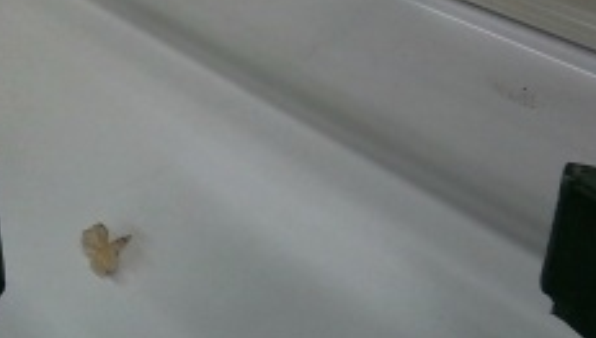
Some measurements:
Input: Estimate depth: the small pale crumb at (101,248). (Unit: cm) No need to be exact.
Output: 13 centimeters.
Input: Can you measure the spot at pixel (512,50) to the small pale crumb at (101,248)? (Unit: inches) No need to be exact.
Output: 5 inches.
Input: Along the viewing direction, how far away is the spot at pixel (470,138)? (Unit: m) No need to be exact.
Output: 0.15 meters.
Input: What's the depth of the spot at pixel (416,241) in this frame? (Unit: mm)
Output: 136 millimeters.
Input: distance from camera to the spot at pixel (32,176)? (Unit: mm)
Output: 150 millimeters.
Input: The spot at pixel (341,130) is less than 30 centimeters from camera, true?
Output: Yep.
